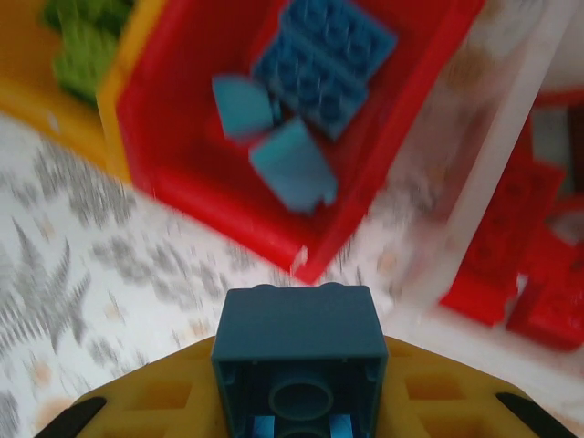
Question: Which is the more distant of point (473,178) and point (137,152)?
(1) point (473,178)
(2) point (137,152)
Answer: (2)

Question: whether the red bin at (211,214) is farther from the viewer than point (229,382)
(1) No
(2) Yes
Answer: (2)

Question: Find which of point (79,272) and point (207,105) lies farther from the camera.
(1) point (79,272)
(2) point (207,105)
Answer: (1)

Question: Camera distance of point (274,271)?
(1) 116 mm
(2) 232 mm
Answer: (2)

